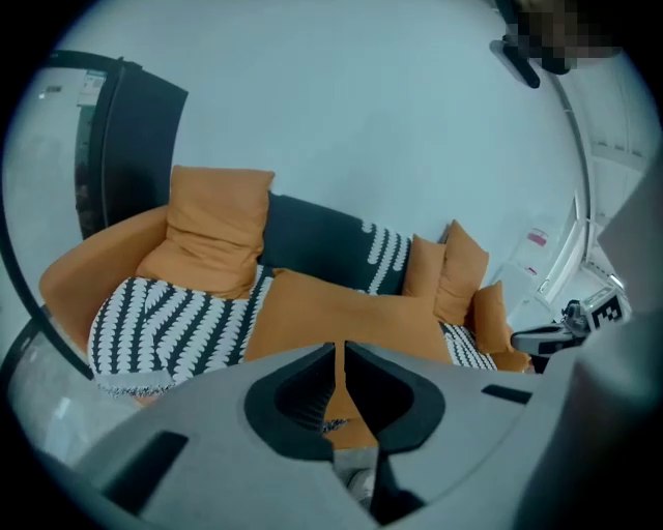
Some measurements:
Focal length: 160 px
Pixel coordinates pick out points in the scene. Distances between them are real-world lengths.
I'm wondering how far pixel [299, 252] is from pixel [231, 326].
36.3 cm

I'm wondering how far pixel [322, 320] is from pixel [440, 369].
25.6 cm

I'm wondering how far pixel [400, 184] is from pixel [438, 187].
20.8 cm

